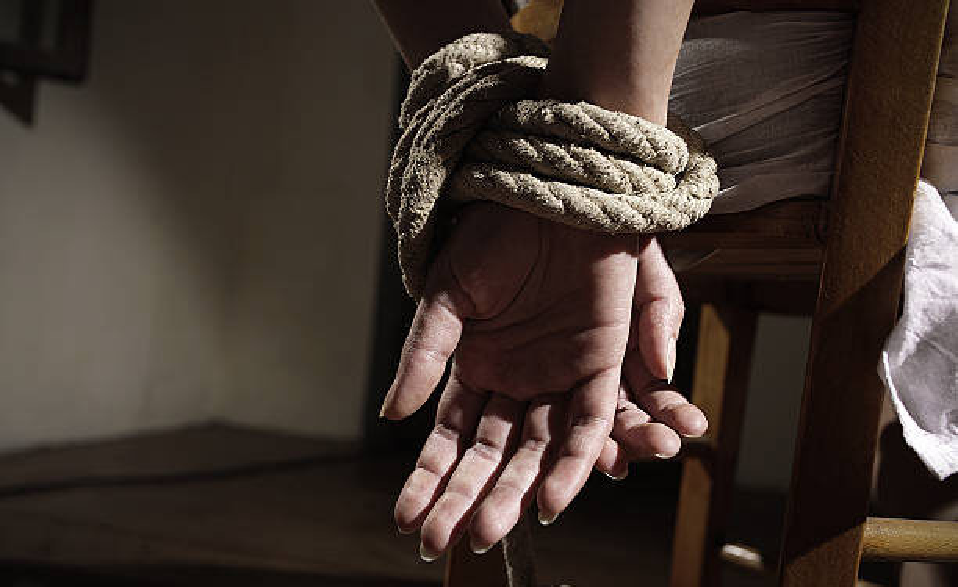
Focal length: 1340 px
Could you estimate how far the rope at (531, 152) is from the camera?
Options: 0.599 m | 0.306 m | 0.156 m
0.599 m
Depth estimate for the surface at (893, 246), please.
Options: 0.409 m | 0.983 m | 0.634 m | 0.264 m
0.634 m
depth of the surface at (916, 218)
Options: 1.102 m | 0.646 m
0.646 m
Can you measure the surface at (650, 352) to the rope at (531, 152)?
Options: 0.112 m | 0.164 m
0.112 m
